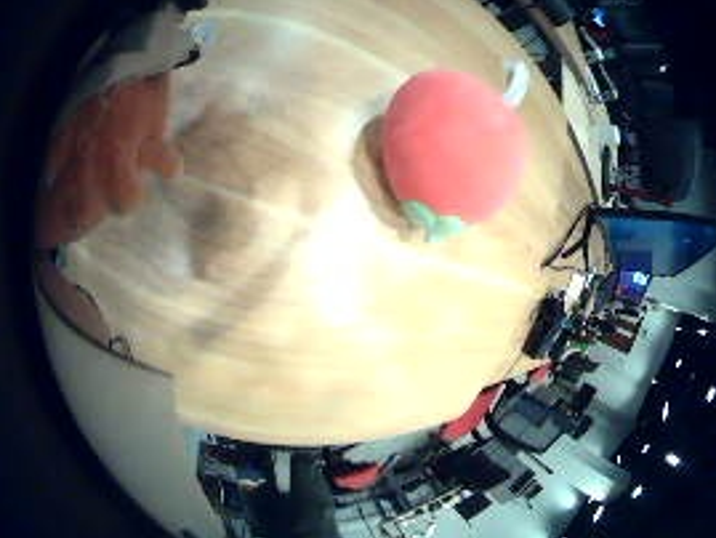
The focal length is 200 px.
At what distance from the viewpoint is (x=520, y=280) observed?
0.906ft

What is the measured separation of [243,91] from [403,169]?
147 mm

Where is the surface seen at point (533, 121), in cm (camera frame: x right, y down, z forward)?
(27.5, -22.9, 18.3)

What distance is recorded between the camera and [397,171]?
0.396 feet

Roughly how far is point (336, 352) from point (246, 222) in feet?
0.504

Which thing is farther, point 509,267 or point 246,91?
point 509,267

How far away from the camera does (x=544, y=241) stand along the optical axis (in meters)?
0.271

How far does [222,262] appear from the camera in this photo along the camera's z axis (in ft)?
0.509

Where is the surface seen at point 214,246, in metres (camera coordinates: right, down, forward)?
(-0.120, -0.014, 0.149)

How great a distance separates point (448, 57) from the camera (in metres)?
0.129

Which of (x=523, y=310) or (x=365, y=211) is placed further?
(x=523, y=310)

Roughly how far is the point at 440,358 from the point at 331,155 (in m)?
0.289

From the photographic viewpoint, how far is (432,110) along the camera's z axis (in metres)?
0.086

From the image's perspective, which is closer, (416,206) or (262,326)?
(416,206)

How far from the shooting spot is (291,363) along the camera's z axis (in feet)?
0.665

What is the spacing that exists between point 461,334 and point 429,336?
61 millimetres

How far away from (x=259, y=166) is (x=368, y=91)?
11.3 cm

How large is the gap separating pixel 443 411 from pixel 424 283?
1.009ft

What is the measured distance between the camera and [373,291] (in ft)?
0.657

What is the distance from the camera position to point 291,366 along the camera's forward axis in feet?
0.669

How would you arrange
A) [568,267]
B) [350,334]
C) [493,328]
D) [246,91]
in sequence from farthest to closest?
[568,267] > [493,328] > [350,334] > [246,91]

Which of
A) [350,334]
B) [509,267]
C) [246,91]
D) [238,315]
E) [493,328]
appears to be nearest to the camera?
[246,91]

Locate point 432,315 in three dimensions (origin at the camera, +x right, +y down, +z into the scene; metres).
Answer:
(0.089, 0.059, 0.234)
